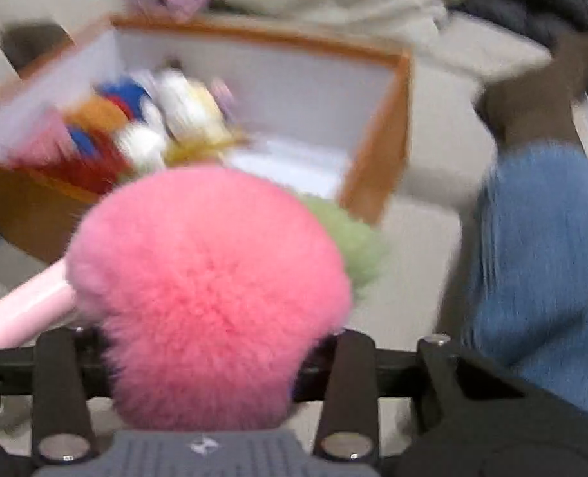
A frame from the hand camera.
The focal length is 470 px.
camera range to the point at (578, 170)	12.4 inches
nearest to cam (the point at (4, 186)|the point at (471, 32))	The point at (4, 186)
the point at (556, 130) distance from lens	15.5 inches
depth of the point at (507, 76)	19.1 inches
